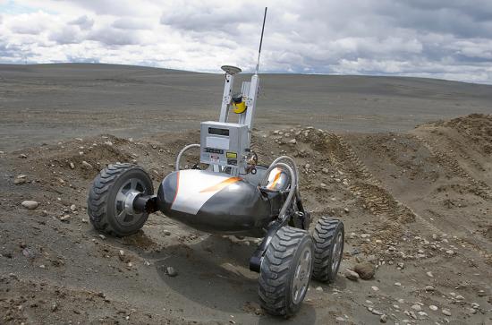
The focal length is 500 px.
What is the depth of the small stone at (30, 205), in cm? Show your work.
Edge pixels: (21, 203), (39, 205)
Physical size ≈ 20.1 cm
Size in pixels = √((39 − 21)² + (205 − 203)²) = 18 px
Distance from the camera = focal length × physical size ÷ size in pixels = 500 × 20.1 ÷ 18 = 558.3 cm
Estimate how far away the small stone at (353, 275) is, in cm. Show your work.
Edge pixels: (344, 272), (360, 278)
Physical size ≈ 22.6 cm
Size in pixels = √((360 − 344)² + (278 − 272)²) = 17 px
Distance from the camera = focal length × physical size ÷ size in pixels = 500 × 22.6 ÷ 17 = 664.7 cm
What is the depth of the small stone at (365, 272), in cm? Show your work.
Edge pixels: (353, 270), (375, 270)
Physical size ≈ 29.5 cm
Size in pixels = 375 − 353 = 22 px
Distance from the camera = focal length × physical size ÷ size in pixels = 500 × 29.5 ÷ 22 = 670.5 cm
